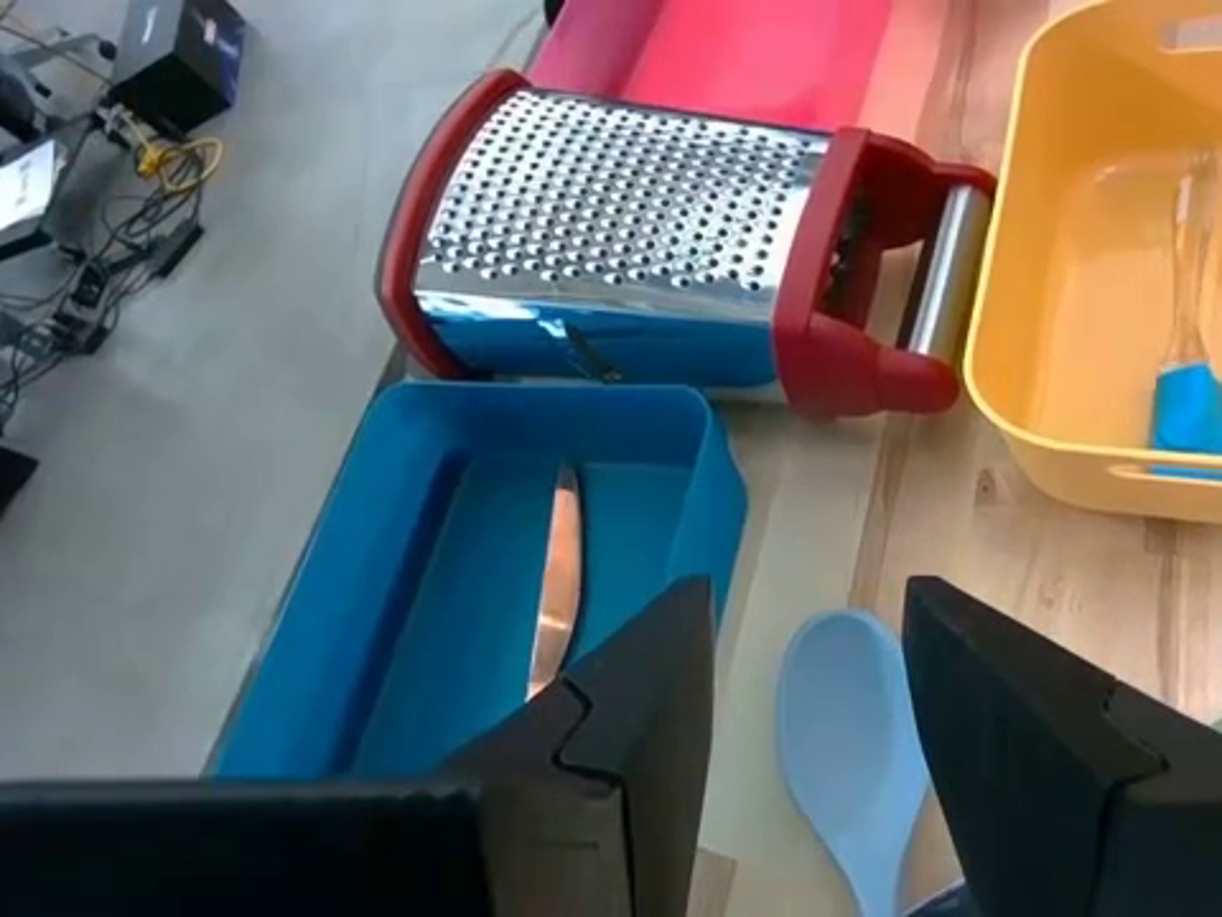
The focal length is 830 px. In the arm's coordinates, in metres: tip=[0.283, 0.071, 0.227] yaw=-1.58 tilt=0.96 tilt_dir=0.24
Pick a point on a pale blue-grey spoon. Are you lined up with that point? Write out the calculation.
Pale blue-grey spoon: pixel (843, 739)
Going straight down, the gripper lands at: (980, 846)
Offset right in the image ≈ -0.042 m
Offset up in the image ≈ 0.037 m
Image right, in the arm's axes = (cos(yaw), sin(yaw)) = (cos(-1.58), sin(-1.58)) = (-0.009, -1.000)
Image up, in the arm's axes = (-sin(yaw), cos(yaw)) = (1.000, -0.009)
Move = offset right * image right + offset up * image up = -0.042 * (-0.009, -1.000) + 0.037 * (1.000, -0.009) = (0.037, 0.042) m
Target = tip + move = (0.283, 0.071) + (0.037, 0.042) = (0.320, 0.113) m
Distance to move = sqrt(0.037^2 + 0.042^2) = 0.056 m
Lined up (within 0.02 m)? 0.056 >= 0.02, so no
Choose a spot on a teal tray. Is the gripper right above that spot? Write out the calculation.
Teal tray: pixel (487, 574)
Going straight down, the gripper lands at: (980, 846)
Offset right in the image ≈ -0.218 m
Offset up in the image ≈ 0.134 m
Image right, in the arm's axes = (cos(yaw), sin(yaw)) = (cos(-1.58), sin(-1.58)) = (-0.009, -1.000)
Image up, in the arm's axes = (-sin(yaw), cos(yaw)) = (1.000, -0.009)
Move = offset right * image right + offset up * image up = -0.218 * (-0.009, -1.000) + 0.134 * (1.000, -0.009) = (0.136, 0.217) m
Target = tip + move = (0.283, 0.071) + (0.136, 0.217) = (0.419, 0.288) m
Distance to move = sqrt(0.136^2 + 0.217^2) = 0.256 m
Lined up (within 0.02 m)? 0.256 >= 0.02, so no
